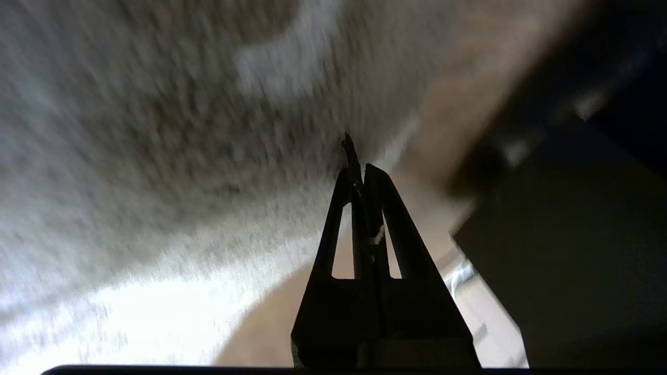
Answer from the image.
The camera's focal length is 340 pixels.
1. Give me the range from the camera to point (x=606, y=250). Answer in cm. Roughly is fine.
19
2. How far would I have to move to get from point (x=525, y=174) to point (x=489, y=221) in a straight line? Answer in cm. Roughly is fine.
6
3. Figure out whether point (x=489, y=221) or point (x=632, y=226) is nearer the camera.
point (x=632, y=226)
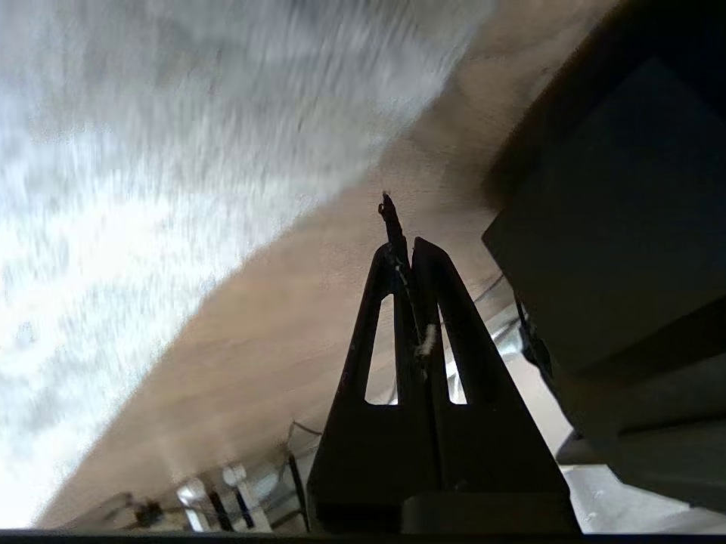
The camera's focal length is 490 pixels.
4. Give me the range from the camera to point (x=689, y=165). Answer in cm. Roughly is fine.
23
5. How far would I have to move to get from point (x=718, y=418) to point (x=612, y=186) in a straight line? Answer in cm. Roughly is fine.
13
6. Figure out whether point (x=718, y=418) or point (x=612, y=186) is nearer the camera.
point (x=718, y=418)
